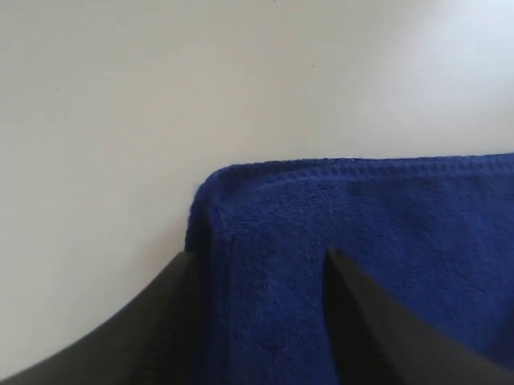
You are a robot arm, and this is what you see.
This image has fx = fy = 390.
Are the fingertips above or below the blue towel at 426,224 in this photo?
Below.
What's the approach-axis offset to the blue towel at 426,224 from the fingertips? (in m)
0.046 m.
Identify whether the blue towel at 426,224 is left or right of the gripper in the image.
Right.
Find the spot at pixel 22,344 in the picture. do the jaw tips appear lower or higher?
Higher.
